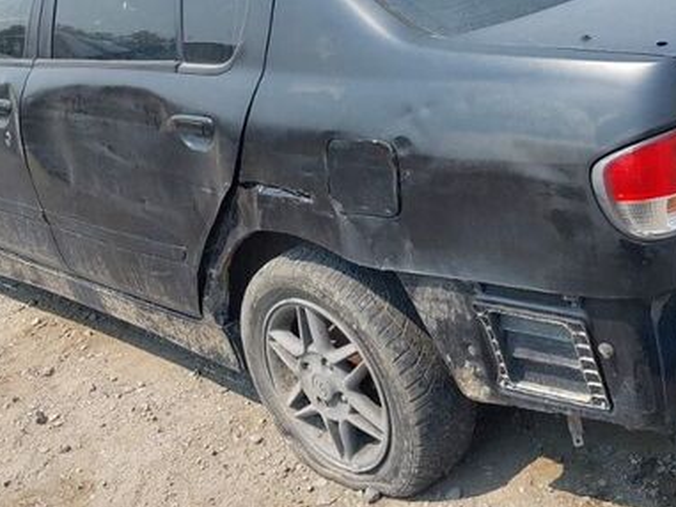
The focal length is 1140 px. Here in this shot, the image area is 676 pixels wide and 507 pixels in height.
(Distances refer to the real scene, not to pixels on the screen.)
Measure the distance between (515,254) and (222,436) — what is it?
1.59 metres

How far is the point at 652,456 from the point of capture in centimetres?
315

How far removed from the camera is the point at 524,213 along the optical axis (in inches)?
95.2

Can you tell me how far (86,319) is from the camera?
4819 mm

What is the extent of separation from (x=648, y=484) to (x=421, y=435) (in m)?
0.63

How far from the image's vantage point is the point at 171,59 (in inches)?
128

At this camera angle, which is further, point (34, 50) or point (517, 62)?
point (34, 50)

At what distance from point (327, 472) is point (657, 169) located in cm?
149

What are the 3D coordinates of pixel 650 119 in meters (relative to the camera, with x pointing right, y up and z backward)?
(0.62, 0.27, -2.24)

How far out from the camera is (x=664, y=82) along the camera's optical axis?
2.25 meters

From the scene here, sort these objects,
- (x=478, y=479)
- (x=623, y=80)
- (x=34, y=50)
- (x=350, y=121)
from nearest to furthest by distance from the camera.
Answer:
(x=623, y=80) < (x=350, y=121) < (x=478, y=479) < (x=34, y=50)

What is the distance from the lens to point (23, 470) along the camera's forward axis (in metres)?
3.82

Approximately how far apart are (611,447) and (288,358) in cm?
94

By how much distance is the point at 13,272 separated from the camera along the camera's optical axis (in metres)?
4.48

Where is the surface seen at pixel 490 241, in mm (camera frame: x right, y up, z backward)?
(336, 26, -2500)

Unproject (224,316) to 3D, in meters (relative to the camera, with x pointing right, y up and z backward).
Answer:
(-0.34, -0.19, -3.42)

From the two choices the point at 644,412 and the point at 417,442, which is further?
the point at 417,442

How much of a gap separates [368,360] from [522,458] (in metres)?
0.62

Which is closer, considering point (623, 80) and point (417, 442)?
point (623, 80)

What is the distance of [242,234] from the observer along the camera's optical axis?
3.14m

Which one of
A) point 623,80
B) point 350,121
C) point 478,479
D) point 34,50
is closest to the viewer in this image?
point 623,80

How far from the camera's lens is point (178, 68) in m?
3.22

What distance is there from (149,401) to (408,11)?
1905mm
